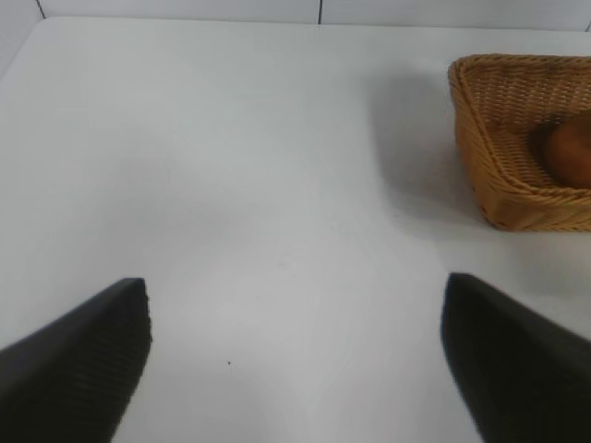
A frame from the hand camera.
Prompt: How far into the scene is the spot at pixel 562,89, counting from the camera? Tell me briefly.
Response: 515 mm from the camera.

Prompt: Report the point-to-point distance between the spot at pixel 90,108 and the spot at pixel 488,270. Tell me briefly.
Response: It's about 464 mm.

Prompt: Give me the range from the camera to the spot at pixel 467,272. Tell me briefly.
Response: It's 430 mm away.

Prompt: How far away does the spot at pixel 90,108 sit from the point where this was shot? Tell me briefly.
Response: 557 mm.

